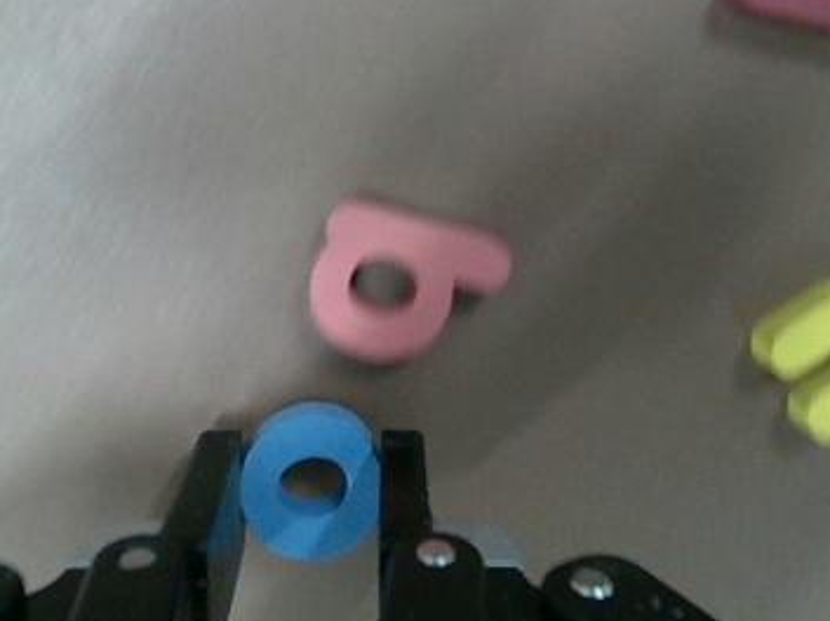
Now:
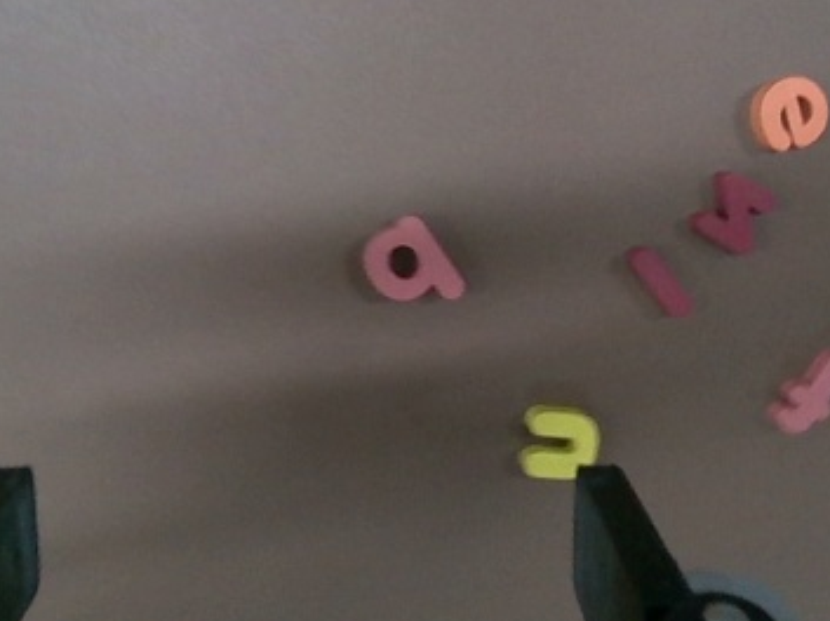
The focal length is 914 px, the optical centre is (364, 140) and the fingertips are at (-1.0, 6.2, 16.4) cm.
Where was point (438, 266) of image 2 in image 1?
[443, 252]
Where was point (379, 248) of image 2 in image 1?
[327, 289]
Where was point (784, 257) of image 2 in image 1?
out of view
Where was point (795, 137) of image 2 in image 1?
out of view
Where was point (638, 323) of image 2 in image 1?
[819, 86]
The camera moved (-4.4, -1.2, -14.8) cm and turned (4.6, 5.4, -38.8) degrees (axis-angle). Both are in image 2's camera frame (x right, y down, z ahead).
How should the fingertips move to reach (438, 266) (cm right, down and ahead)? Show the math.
In image 1: (443, 252)
Lens distortion: small
Without the rotation = (443, 252) rotated by (-4.6, -5.4, 38.8) degrees = (251, 319)
Disparity in x = 251 − 438 = -187 px
Pixels from centre = 251 − 364 = -113 px
Depth = (focal length × move right − pixels from centre × move ahead) / disparity = (914 × (-4.4) − (-113) × (-14.8)) / (-187) = (-4021.6 − 1672.4) / (-187) = -5694 / (-187) = 30.4 cm
Right of the camera = (x − centre x) × depth / focal length = (438 − 364) × 30.4 / 914 = 2.5 cm
Down from the camera = (y − centre y) × depth / focal length = (266 − 140) × 30.4 / 914 = 4.2 cm
From the fingertips = (right, down, depth) − fingertips = (2.5, 4.2, 30.4) − (-1.0, 6.2, 16.4) = (3.5, -2.0, 14.0) cm
If I closed now, would that point be between the fingertips? no
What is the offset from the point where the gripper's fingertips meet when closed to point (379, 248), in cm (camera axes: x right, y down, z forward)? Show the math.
In image 1: (327, 289)
Lens distortion: small
Without the rotation = (327, 289) rotated by (-4.6, -5.4, 38.8) degrees = (133, 276)
Disparity in x = 133 − 379 = -246 px
Pixels from centre = 133 − 364 = -231 px
Depth = (focal length × move right − pixels from centre × move ahead) / disparity = (914 × (-4.4) − (-231) × (-14.8)) / (-246) = (-4021.6 − 3418.8) / (-246) = -7440.4 / (-246) = 30.2 cm
Right of the camera = (x − centre x) × depth / focal length = (379 − 364) × 30.2 / 914 = 0.5 cm
Down from the camera = (y − centre y) × depth / focal length = (248 − 140) × 30.2 / 914 = 3.6 cm
From the fingertips = (right, down, depth) − fingertips = (0.5, 3.6, 30.2) − (-1.0, 6.2, 16.4) = (1.5, -2.6, 13.8) cm
If I closed now, would that point be between the fingertips? no
